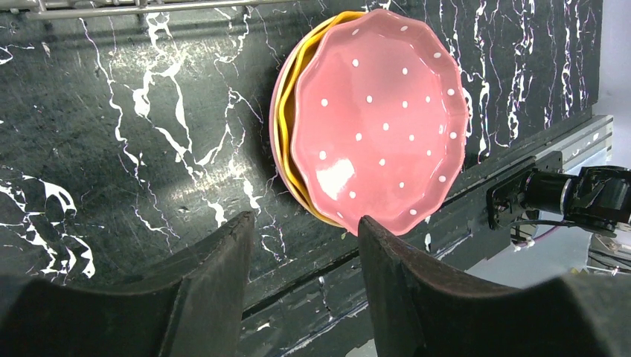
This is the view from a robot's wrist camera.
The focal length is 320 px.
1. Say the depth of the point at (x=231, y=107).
about 276 mm
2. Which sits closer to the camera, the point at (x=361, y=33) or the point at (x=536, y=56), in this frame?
the point at (x=361, y=33)
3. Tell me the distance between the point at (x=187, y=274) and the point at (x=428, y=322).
about 56 mm
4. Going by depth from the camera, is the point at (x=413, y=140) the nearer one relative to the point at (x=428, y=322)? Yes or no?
no
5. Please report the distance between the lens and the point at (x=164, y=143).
about 256 mm
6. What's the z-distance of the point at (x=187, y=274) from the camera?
about 78 mm
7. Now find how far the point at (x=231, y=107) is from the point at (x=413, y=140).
about 175 mm
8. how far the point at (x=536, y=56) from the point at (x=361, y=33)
about 378 mm
